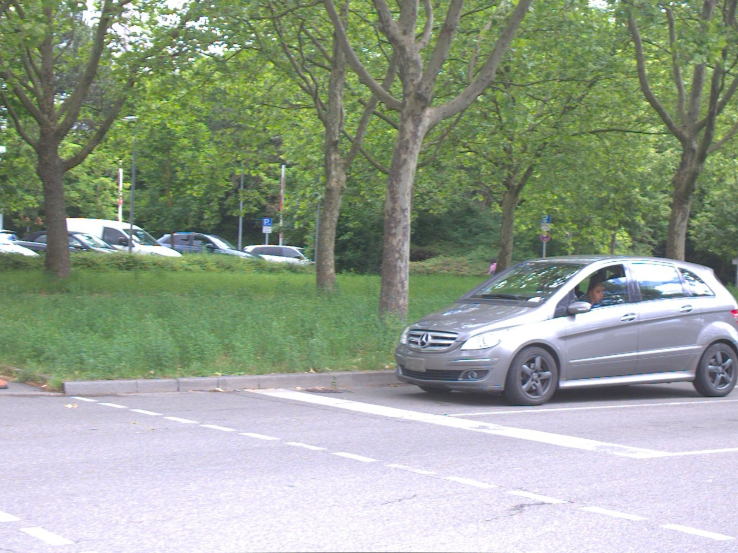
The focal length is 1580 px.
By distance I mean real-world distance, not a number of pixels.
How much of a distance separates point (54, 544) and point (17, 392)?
8208mm

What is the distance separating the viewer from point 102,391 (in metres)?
16.3

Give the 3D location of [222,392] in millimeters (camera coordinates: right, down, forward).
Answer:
(-1579, 1244, 17055)

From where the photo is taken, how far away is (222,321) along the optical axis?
20.0 meters

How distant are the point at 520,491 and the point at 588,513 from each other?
0.83 metres

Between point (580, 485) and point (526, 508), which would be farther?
point (580, 485)

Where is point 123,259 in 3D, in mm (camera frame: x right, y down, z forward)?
(-6809, -460, 43808)

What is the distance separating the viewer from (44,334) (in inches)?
701

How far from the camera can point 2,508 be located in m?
9.07

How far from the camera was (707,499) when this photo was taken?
33.9 feet

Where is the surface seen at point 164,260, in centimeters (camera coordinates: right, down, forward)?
(-586, -47, 4529)

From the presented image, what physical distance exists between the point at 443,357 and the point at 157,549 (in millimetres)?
8679

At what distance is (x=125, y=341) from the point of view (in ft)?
63.6

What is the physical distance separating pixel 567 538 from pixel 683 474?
9.97 ft

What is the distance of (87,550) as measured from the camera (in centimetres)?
791

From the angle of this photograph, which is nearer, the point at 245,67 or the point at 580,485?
the point at 580,485

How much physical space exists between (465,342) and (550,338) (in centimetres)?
89

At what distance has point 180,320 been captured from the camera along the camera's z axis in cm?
1995

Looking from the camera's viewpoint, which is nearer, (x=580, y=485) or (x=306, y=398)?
(x=580, y=485)

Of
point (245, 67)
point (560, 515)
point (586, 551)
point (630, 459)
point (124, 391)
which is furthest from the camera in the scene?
point (245, 67)

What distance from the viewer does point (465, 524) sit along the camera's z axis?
363 inches

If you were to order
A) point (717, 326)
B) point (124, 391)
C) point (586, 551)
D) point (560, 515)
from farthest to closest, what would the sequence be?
point (717, 326)
point (124, 391)
point (560, 515)
point (586, 551)

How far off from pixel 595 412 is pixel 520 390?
816mm
